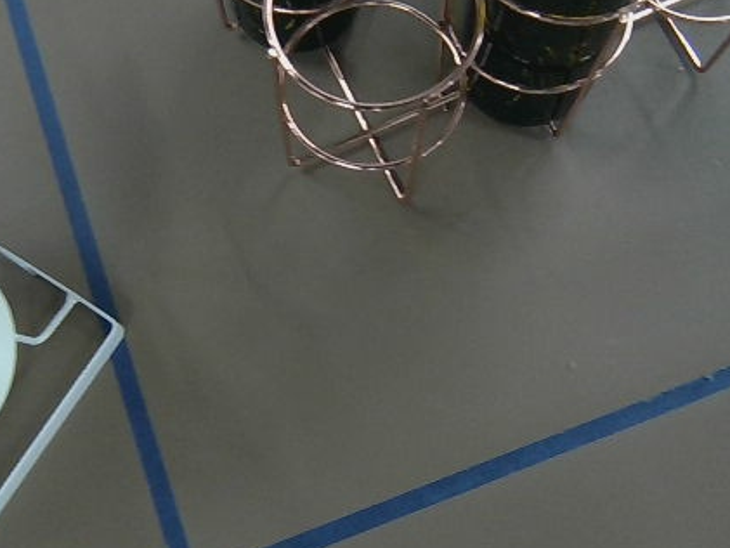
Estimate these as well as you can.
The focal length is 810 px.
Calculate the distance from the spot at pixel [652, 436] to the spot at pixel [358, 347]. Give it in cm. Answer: 14.8 cm.
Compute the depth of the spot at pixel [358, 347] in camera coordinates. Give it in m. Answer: 0.398 m.
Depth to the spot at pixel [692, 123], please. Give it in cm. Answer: 43.2 cm.
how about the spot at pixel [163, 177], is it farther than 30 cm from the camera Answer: Yes.
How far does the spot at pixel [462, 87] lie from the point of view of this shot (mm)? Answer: 382 mm.
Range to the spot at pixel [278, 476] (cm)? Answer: 38.1 cm.
